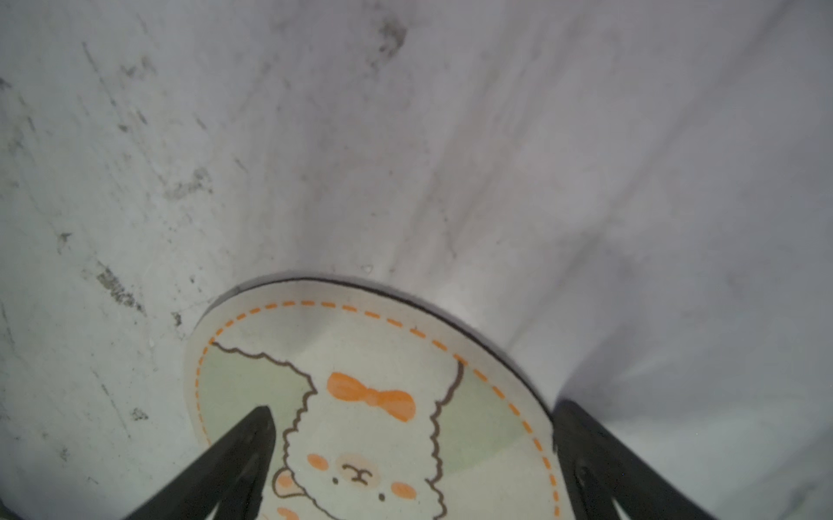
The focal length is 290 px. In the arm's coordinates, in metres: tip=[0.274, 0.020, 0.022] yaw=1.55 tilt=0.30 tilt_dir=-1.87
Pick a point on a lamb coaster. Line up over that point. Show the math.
Lamb coaster: at (382, 428)
Going straight down, the gripper lands at: (420, 399)
Offset right in the image ~ -0.015 m
Offset up in the image ~ -0.018 m
Image right, in the arm's axes = (cos(yaw), sin(yaw)) = (cos(1.55), sin(1.55)) = (0.021, 1.000)
Image up, in the arm's axes = (-sin(yaw), cos(yaw)) = (-1.000, 0.021)
Move = offset right * image right + offset up * image up = -0.015 * (0.021, 1.000) + (-0.018) * (-1.000, 0.021) = (0.018, -0.015) m
Target = tip + move = (0.274, 0.020) + (0.018, -0.015) = (0.292, 0.005) m
Distance to move = sqrt(0.018**2 + (-0.015)**2) = 0.023 m
Lined up before the move (within 0.02 m)? 0.023 >= 0.02, so no
